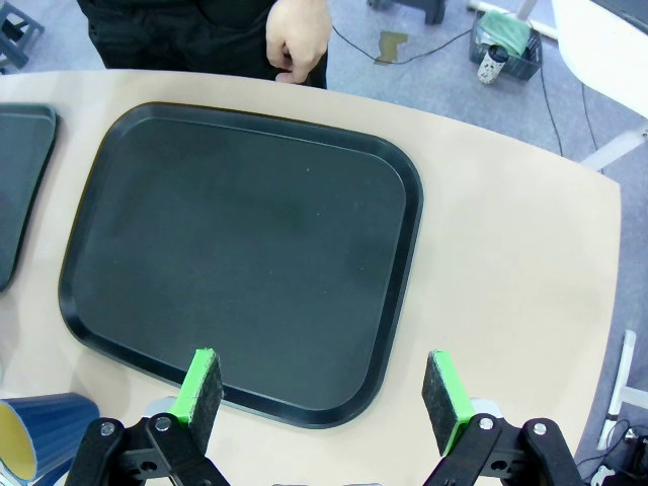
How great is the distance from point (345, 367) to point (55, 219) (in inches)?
14.52

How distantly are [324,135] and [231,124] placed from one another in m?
0.097

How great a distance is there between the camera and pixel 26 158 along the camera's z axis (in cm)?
36.4

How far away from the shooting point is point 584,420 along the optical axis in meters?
0.287

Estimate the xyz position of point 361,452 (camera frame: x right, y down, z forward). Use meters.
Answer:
(0.034, 0.183, 0.299)

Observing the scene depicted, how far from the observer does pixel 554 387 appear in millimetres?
297

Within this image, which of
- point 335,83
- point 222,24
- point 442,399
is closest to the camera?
point 442,399

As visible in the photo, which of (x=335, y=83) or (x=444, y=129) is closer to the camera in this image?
(x=444, y=129)

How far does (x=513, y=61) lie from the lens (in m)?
1.196

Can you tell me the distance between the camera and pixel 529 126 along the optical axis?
4.095 feet

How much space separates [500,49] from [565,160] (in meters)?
1.081

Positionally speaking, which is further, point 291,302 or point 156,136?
point 156,136

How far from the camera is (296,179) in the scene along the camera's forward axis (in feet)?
1.101

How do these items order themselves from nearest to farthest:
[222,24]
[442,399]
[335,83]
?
1. [442,399]
2. [222,24]
3. [335,83]

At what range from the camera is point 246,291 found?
32.3cm

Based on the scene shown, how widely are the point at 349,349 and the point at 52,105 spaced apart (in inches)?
18.76

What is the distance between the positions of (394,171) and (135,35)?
407mm

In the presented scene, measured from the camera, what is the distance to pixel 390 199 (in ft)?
1.076

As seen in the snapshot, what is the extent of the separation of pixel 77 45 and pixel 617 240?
7.798ft

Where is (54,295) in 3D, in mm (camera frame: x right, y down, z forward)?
(-311, 50, 338)

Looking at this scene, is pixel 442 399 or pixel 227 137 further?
pixel 227 137

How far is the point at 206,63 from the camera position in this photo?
17.73 inches

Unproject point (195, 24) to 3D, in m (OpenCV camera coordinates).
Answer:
(-0.167, -0.294, 0.390)
